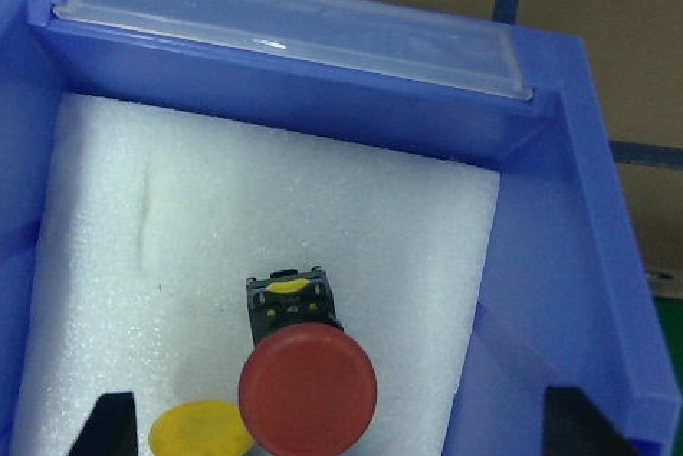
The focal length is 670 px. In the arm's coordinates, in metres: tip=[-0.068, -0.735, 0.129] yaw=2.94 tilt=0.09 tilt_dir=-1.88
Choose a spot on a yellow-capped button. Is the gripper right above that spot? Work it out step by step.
Yellow-capped button: at (197, 435)
Where the gripper would land: (328, 379)
Offset right in the picture ≈ -0.043 m
Offset up in the picture ≈ -0.038 m
Picture right, in the arm's axes = (cos(yaw), sin(yaw)) = (cos(2.94), sin(2.94)) = (-0.980, 0.200)
Picture up, in the arm's axes = (-sin(yaw), cos(yaw)) = (-0.200, -0.980)
Move = offset right × picture right + offset up × picture up = -0.043 × (-0.980, 0.200) + (-0.038) × (-0.200, -0.980) = (0.050, 0.029) m
New position = tip + move = (-0.068, -0.735) + (0.050, 0.029) = (-0.018, -0.706) m
Length of the move = √(0.050² + 0.029²) = 0.058 m
Lined up (within 0.02 m)? 0.058 ≥ 0.02, so no
